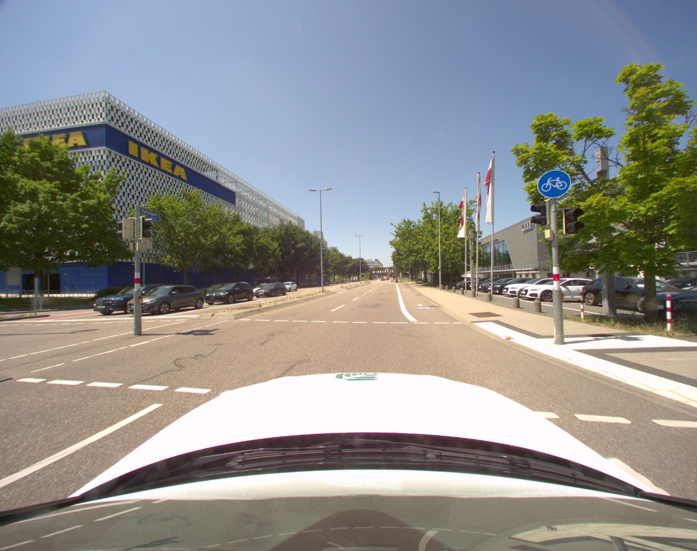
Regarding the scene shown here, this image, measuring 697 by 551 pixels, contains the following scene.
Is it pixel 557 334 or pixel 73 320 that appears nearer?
pixel 557 334

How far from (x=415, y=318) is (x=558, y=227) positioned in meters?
5.50

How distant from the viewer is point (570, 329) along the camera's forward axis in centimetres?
676

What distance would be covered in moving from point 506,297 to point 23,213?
36.2m

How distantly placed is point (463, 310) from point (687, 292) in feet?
20.9

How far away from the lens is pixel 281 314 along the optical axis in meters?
11.0

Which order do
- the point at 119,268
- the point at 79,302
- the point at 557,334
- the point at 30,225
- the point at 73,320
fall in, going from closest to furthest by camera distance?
the point at 557,334 < the point at 73,320 < the point at 30,225 < the point at 79,302 < the point at 119,268

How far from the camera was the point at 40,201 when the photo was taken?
21781mm

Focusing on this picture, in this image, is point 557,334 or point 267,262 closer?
point 557,334

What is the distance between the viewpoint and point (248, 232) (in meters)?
43.0

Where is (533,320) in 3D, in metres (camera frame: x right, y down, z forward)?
(5.72, 1.44, 8.25)

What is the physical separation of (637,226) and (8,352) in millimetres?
16212

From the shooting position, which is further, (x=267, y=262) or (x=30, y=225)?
(x=267, y=262)

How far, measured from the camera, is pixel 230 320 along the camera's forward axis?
9583 mm

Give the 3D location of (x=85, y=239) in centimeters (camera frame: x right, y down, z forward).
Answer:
(-2591, -331, 2526)

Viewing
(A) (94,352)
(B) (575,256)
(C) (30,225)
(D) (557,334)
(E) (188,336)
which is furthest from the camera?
(C) (30,225)

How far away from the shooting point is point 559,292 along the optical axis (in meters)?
14.8

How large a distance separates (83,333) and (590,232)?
14923mm

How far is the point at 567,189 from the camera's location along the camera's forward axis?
5.65m

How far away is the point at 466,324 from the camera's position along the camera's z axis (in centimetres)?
850

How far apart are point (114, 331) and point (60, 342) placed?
1290 mm

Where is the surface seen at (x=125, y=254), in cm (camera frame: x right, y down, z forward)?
(-2370, -205, 2718)

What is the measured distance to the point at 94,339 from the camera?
22.8 feet
